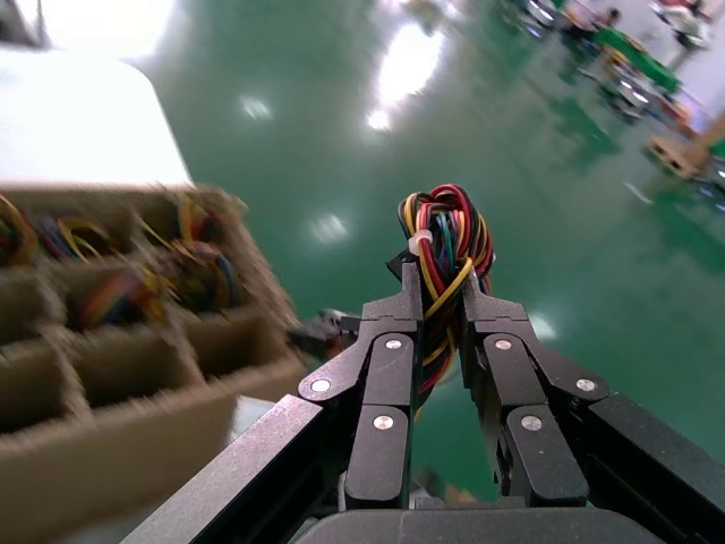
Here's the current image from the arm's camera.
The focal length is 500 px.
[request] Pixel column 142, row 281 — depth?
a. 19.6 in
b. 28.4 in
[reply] a
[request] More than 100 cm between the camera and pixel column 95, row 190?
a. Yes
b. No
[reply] b
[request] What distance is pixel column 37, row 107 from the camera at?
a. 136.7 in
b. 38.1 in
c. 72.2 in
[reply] b
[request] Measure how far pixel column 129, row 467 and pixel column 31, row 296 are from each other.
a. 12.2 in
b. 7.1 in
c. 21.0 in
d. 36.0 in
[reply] b
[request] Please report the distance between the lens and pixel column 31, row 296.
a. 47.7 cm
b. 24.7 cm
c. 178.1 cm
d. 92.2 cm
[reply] a
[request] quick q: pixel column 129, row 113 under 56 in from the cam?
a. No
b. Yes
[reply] b
